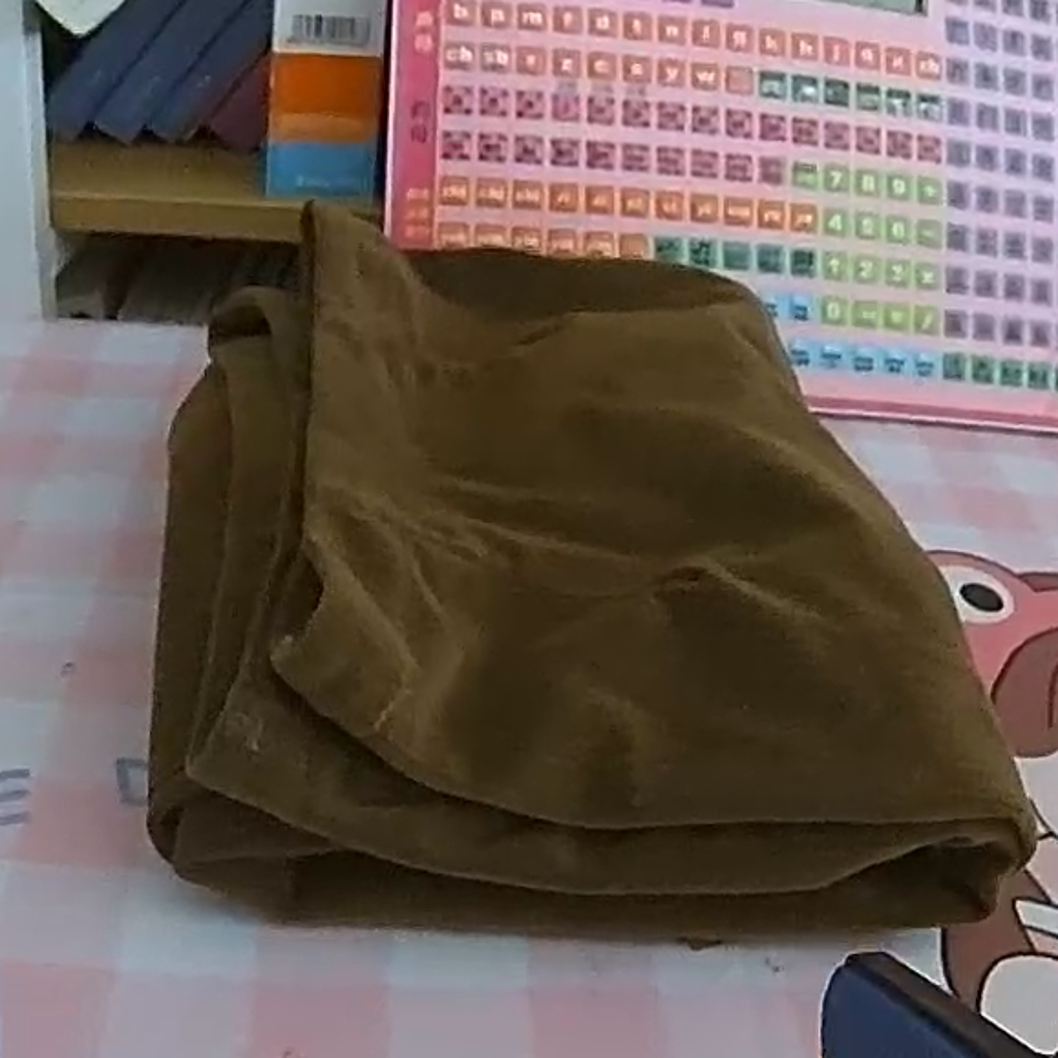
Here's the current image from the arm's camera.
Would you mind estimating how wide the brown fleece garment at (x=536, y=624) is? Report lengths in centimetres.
16.6 cm
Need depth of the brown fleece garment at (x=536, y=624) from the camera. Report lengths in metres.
0.265 m
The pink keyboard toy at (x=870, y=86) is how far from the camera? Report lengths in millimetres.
435 mm
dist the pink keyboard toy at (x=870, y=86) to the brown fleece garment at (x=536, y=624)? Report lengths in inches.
11.4 in
